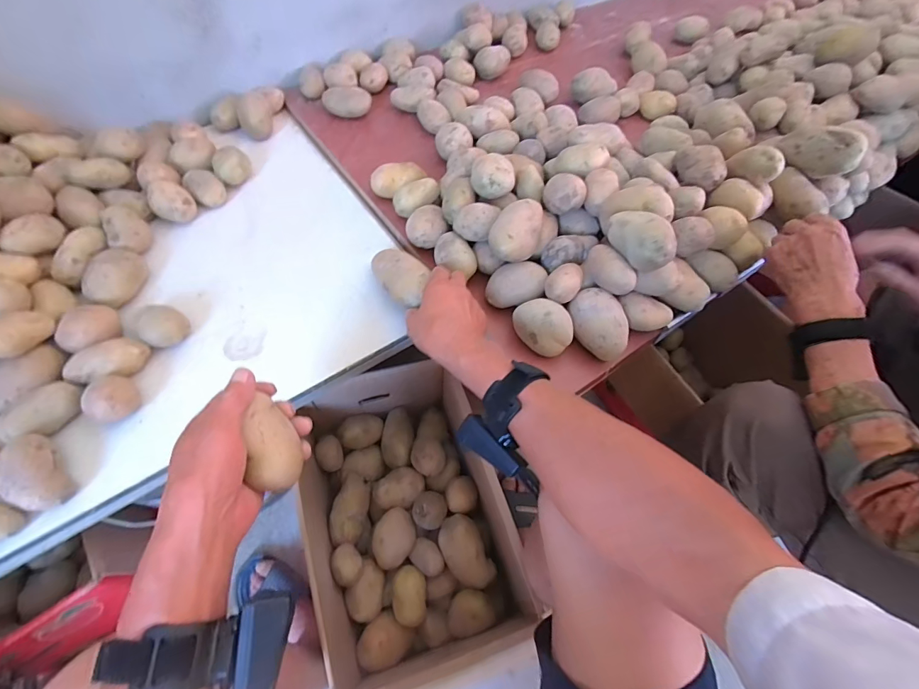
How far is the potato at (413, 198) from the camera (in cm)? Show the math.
Edges: (394, 208), (438, 183)
Actual size ~ 7.4 cm
Apparent size = sqrt((438 - 394)**2 + (208 - 183)**2) = 51 px
Focal length ~ 420 px
Depth = focal length * actual size / apparent size = 420 * 7.4 / 51 = 60.9 cm
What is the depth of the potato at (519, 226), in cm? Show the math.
Edges: (516, 200), (516, 262)
Actual size ~ 7.9 cm
Apparent size = 262 - 200 = 62 px
Depth = focal length * actual size / apparent size = 420 * 7.9 / 62 = 53.5 cm
